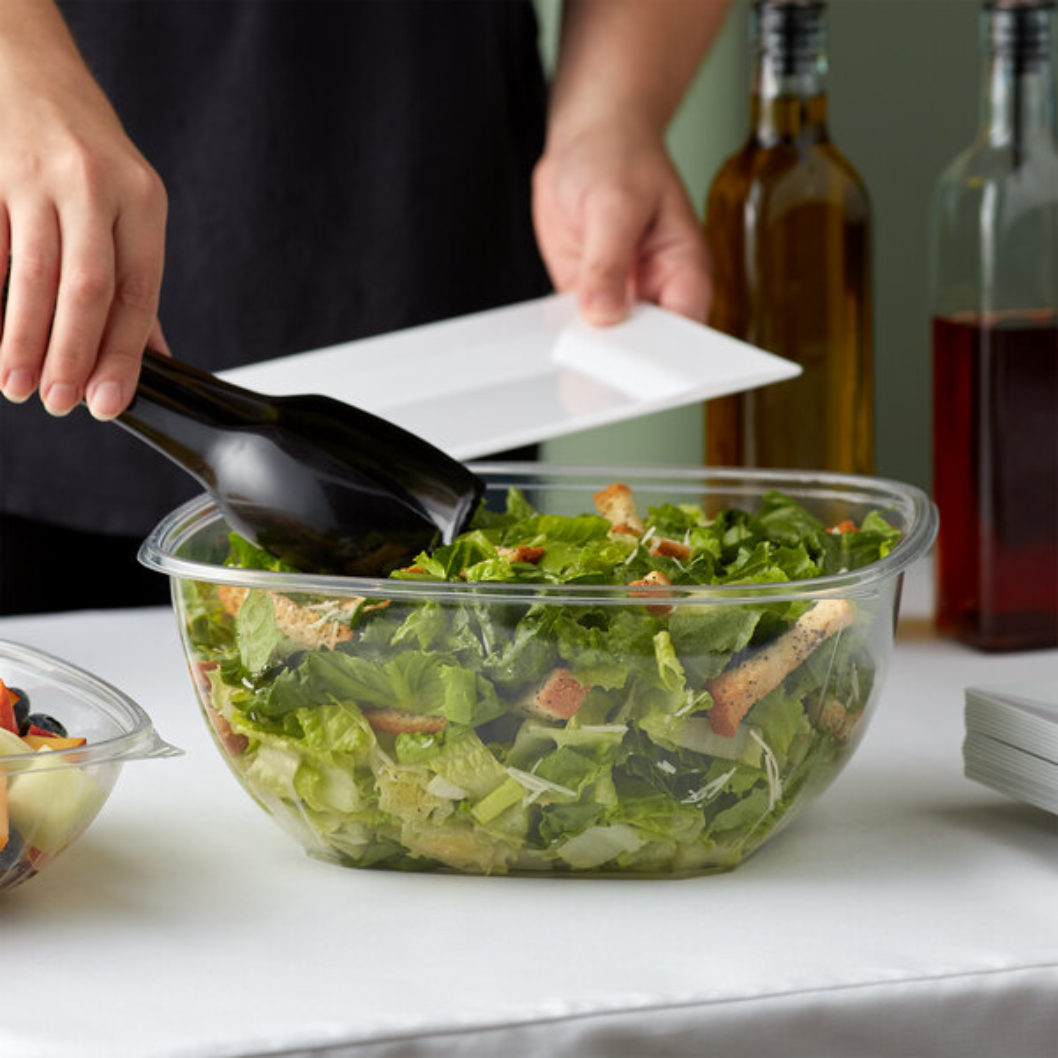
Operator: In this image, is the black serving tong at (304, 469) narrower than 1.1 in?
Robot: no
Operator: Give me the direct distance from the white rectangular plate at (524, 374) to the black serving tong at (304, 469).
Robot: approximately 8.1 in
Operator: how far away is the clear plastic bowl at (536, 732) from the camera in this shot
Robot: approximately 32.3 in
